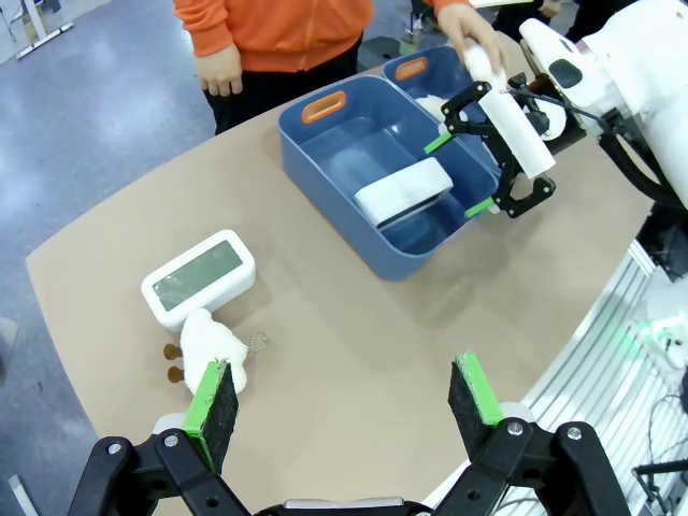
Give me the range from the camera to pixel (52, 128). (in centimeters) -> About 160.8 cm.
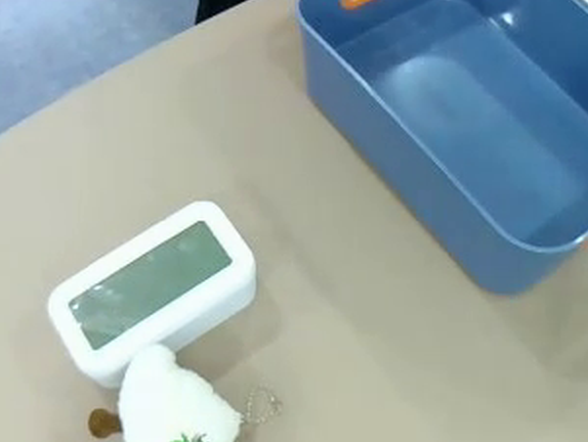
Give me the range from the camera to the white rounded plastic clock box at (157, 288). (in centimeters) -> About 46.2 cm.
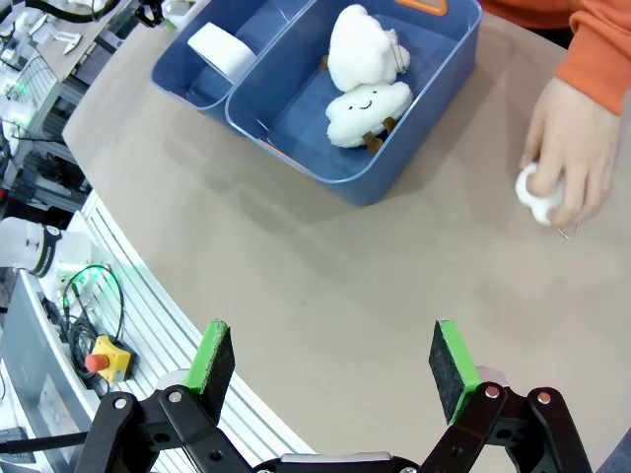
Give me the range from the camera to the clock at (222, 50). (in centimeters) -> About 42.7 cm.
